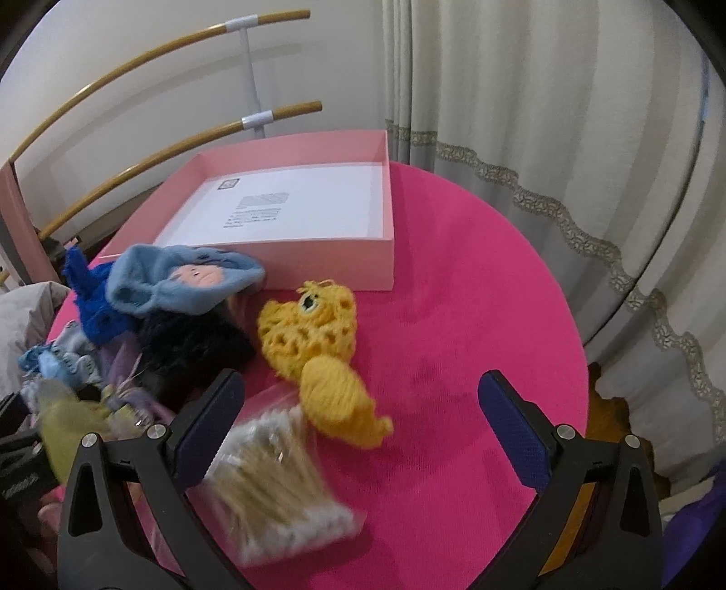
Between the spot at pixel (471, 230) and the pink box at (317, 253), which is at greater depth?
The spot at pixel (471, 230) is further.

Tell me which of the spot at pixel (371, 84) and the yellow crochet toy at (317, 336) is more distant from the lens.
I think the spot at pixel (371, 84).

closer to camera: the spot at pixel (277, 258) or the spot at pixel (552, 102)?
It's the spot at pixel (277, 258).

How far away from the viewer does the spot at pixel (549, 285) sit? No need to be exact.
About 199 millimetres from the camera.

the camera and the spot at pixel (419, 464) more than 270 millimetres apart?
No

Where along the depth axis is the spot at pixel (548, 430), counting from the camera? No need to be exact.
It's 64 millimetres away.

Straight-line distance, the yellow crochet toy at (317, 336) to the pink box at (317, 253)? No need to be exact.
Straight line: 64 millimetres.

